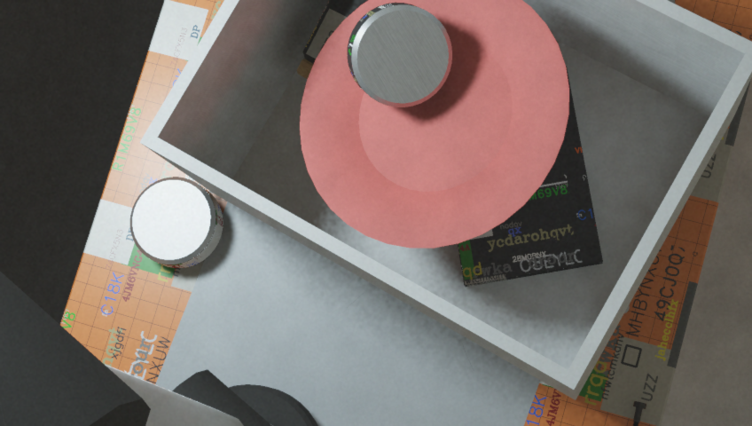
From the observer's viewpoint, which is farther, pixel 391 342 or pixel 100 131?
pixel 100 131

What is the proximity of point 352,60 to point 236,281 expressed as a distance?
0.950 ft

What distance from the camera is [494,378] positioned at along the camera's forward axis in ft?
4.005

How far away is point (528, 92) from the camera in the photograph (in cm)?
109.7

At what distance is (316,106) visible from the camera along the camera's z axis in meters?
1.159

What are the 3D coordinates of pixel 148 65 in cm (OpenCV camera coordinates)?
(-22.8, -14.8, 132.7)

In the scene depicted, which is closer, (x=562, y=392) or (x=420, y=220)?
(x=420, y=220)

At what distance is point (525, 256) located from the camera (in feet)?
3.997

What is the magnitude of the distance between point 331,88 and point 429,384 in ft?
0.956

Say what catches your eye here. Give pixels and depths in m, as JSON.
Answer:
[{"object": "plate", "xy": [444, 138], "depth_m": 1.120}]

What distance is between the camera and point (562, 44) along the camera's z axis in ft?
4.142

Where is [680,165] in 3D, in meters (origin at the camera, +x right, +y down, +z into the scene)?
(0.282, -0.044, 1.225)

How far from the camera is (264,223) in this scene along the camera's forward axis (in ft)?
4.200

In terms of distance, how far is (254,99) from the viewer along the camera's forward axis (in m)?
1.236

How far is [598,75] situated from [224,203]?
0.379 metres

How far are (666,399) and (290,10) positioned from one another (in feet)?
1.608

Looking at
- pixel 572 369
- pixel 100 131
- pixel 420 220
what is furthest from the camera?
pixel 100 131

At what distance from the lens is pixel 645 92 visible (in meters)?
1.242
